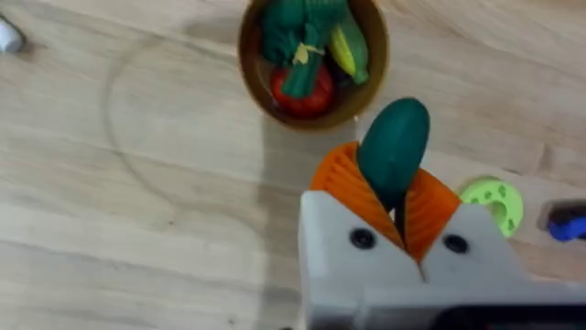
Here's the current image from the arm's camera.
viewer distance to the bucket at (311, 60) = 32.7 centimetres
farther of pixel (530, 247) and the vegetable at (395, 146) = pixel (530, 247)
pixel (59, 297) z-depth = 40.1 centimetres
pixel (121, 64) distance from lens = 38.9 centimetres
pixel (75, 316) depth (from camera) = 40.5 centimetres
